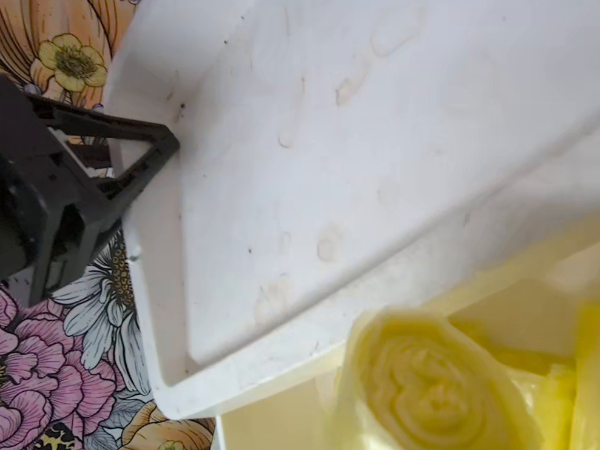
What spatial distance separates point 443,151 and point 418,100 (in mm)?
20

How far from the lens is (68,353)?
1.972 feet

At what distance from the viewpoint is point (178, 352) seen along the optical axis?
0.712 feet

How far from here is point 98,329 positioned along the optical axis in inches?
24.28

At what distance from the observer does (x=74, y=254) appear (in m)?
0.229

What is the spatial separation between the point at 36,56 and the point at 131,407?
0.441 meters

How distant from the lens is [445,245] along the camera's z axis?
9.5 cm

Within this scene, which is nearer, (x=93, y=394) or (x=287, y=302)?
(x=287, y=302)

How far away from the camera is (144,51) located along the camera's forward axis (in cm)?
26.4

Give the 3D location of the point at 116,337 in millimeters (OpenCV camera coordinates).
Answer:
(-253, 153, 629)

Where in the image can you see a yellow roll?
[432, 412]

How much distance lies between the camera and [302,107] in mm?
176

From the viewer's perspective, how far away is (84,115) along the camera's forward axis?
0.835 feet

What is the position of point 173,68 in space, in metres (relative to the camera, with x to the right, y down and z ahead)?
(-0.071, -0.084, 0.272)

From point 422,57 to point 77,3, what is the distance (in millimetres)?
562

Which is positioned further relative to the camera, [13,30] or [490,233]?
[13,30]

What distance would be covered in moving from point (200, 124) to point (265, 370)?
0.524ft

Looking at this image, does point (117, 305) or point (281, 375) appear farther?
point (117, 305)
